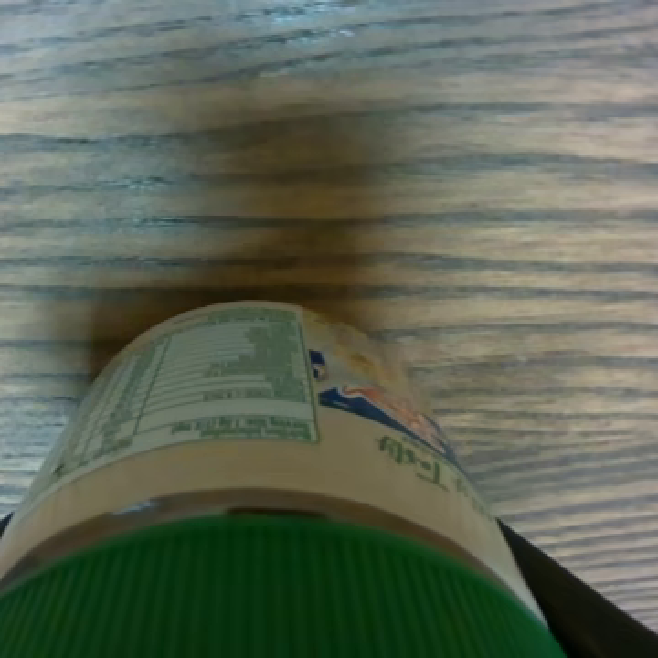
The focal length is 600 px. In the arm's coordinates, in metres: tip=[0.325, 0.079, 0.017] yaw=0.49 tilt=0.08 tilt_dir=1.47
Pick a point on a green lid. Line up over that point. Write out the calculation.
Green lid: at (216, 585)
Going straight down, the gripper lands at: (255, 455)
Error right in the picture ≈ -0.005 m
Error up in the picture ≈ 0.027 m, ignoring height (the point only appears below the landing spot because of the viewpoint)
Picture right, in the arm's axes = (cos(yaw), sin(yaw)) = (cos(0.49), sin(0.49)) = (0.882, 0.471)
Picture up, in the arm's axes = (-sin(yaw), cos(yaw)) = (-0.471, 0.882)
Move = error right * picture right + error up * picture up = -0.005 * (0.882, 0.471) + 0.027 * (-0.471, 0.882) = (-0.017, 0.021) m
Target = tip + move = (0.325, 0.079) + (-0.017, 0.021) = (0.308, 0.100) m
Distance to move = sqrt((-0.017)^2 + 0.021^2) = 0.027 m
Already lined up (within 0.02 m)? 0.027 >= 0.02, so no
